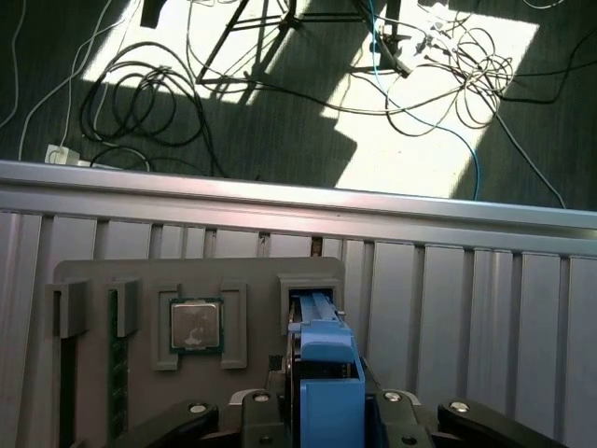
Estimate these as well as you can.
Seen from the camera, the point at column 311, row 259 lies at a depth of 27.1 centimetres.
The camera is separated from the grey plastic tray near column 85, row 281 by 25.4 centimetres.
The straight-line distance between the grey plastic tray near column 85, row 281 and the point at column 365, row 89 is 110.0 centimetres.
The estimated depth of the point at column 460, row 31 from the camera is 120.4 centimetres.
